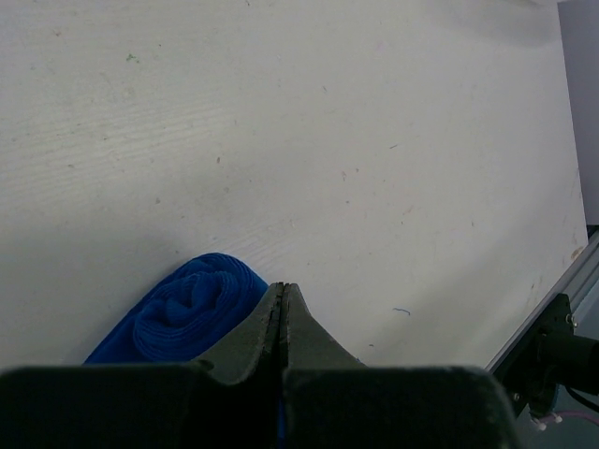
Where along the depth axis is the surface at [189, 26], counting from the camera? 0.210 m
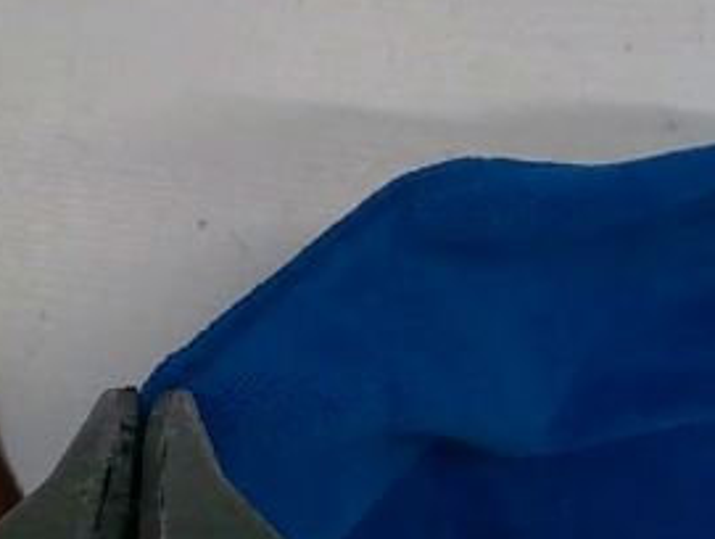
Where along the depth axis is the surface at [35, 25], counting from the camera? 0.311 m
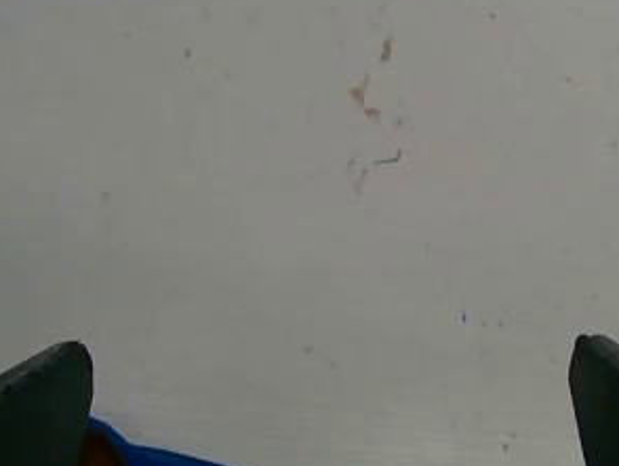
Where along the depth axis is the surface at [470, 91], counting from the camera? 0.446 m
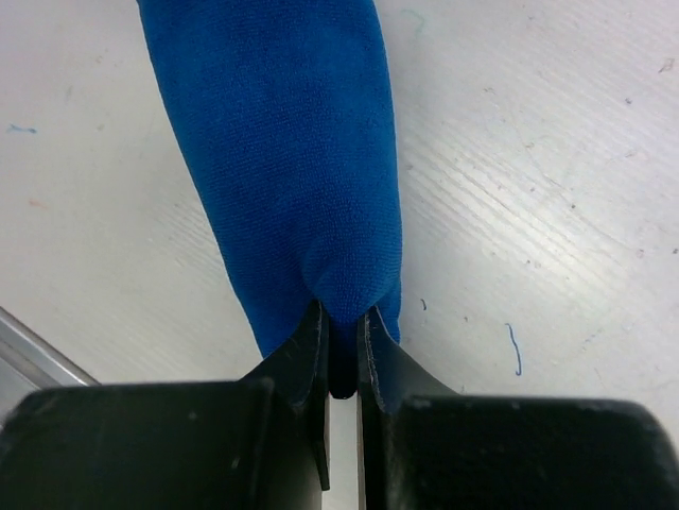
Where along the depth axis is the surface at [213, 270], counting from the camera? 0.198 m
